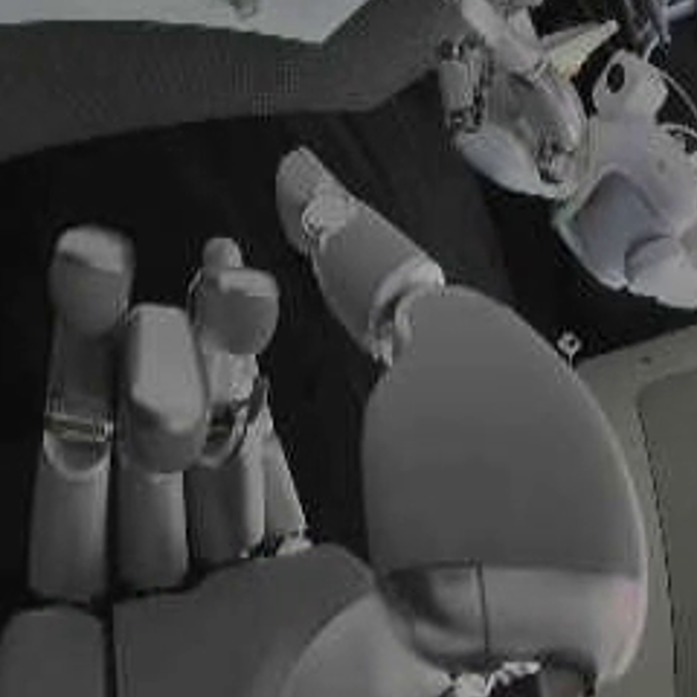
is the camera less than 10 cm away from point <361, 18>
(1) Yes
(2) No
(2) No
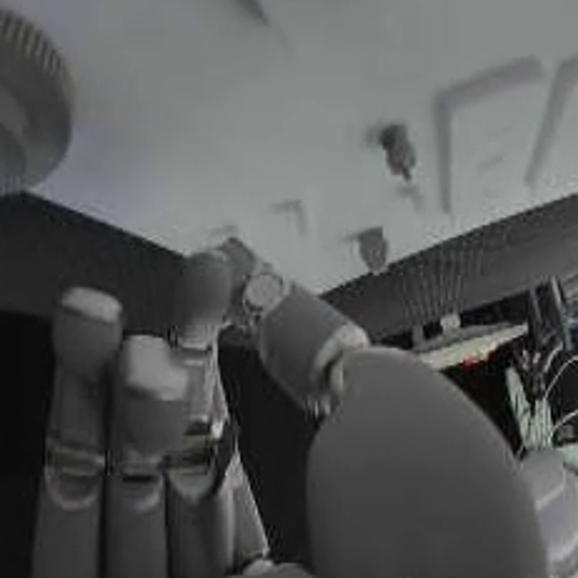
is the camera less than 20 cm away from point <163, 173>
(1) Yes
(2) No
(1) Yes
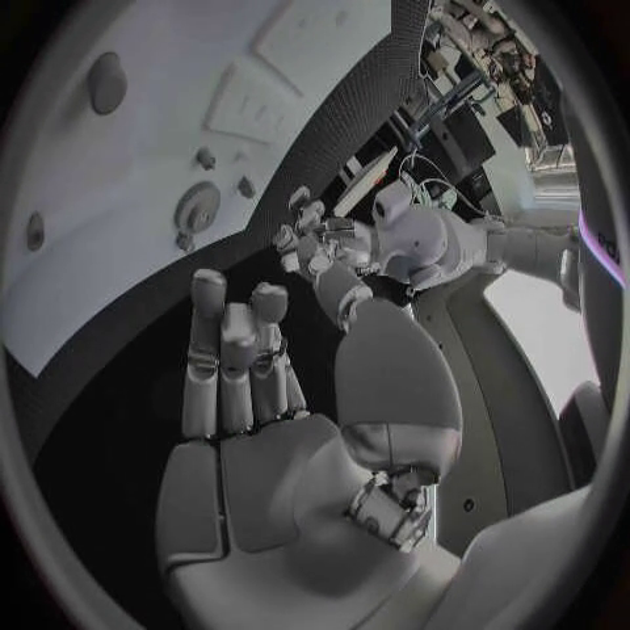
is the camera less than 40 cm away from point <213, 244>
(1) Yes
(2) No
(1) Yes
